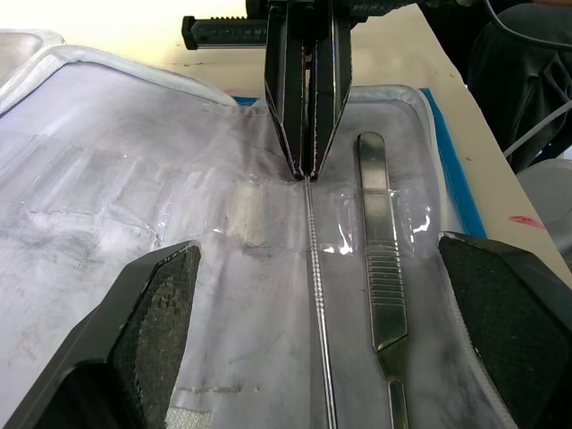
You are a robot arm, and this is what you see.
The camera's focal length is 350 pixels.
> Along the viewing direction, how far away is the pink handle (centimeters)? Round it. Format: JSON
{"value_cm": null}
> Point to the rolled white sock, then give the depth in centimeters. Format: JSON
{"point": null, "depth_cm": null}
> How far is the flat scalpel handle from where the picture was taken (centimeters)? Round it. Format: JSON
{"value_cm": 10}
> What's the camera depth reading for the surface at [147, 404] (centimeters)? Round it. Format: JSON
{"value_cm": 6}
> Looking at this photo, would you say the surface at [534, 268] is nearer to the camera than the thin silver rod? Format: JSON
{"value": true}
